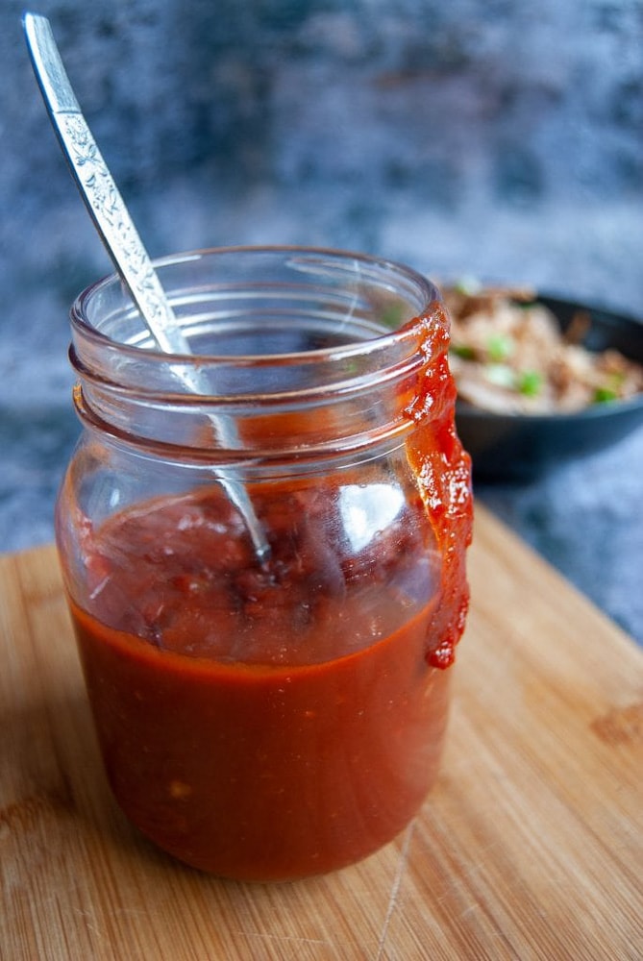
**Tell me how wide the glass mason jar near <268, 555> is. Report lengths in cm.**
7.6 cm

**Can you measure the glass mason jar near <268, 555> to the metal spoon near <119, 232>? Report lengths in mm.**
67 mm

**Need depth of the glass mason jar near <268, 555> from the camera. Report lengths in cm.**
26.8 cm

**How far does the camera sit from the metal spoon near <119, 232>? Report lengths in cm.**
26.6 cm

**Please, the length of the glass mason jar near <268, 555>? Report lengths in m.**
0.120 m

